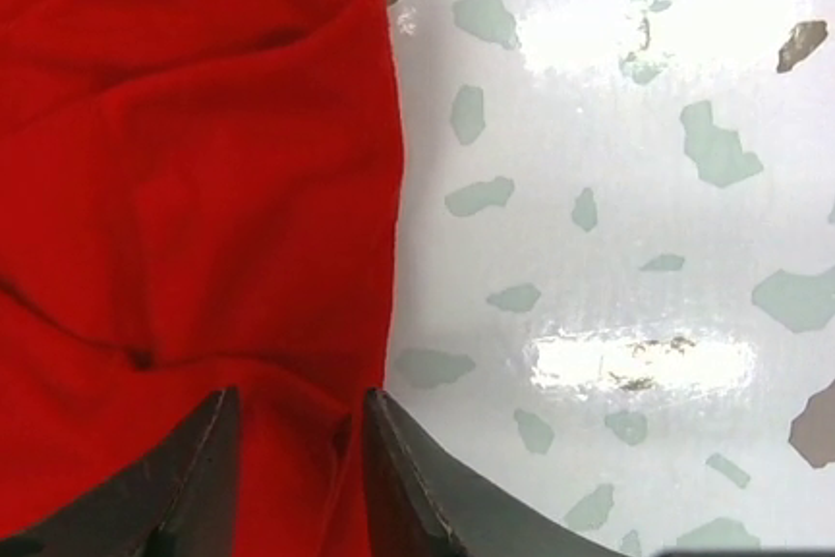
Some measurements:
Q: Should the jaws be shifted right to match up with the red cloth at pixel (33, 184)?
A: No.
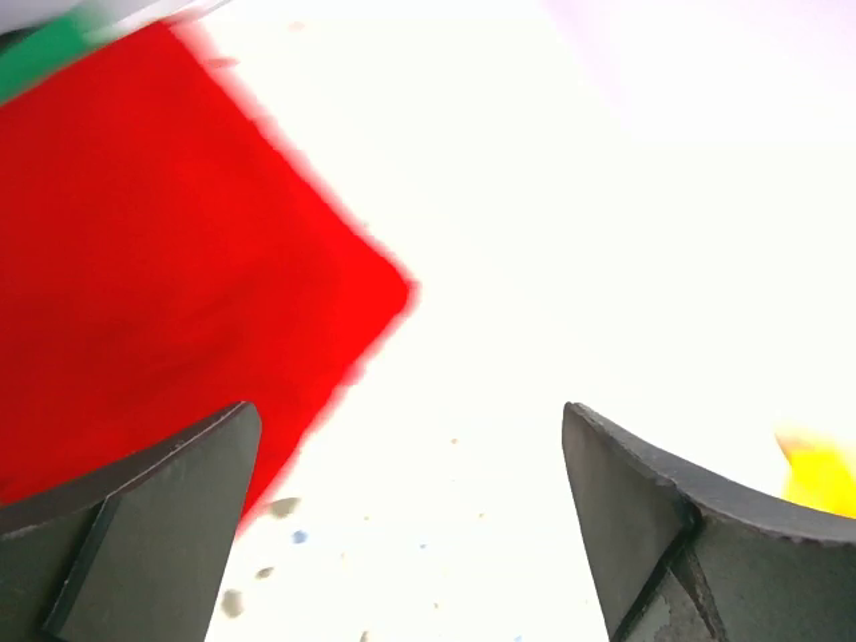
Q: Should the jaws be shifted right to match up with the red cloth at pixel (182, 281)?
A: No.
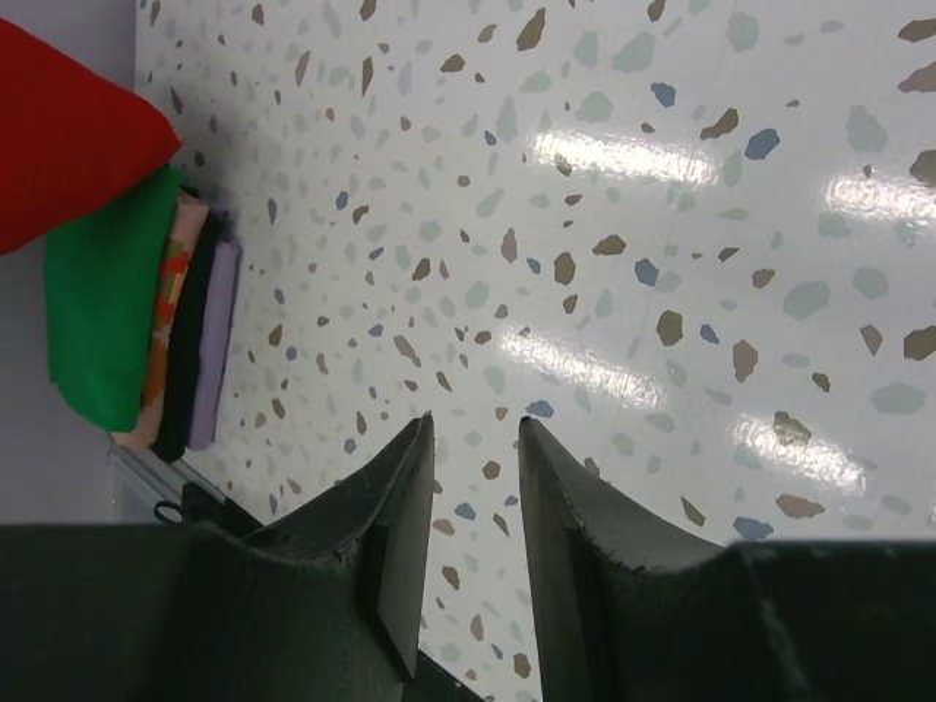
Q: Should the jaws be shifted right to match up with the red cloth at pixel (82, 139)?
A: No.
